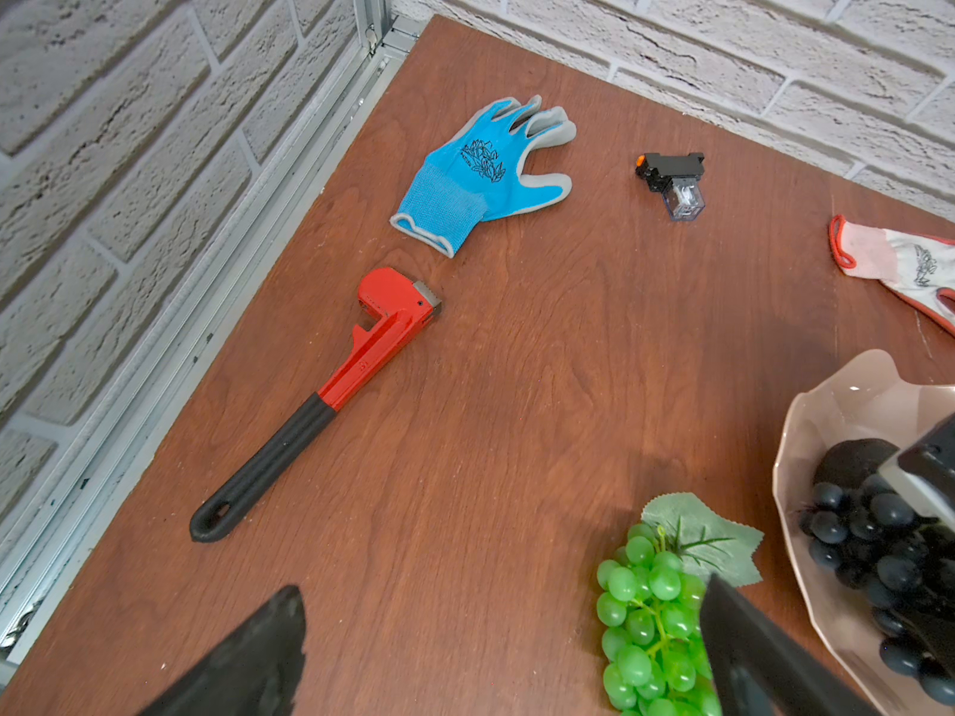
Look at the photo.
How far is the red pipe wrench located at column 370, row 352 from my fingertips?
24.7 centimeters
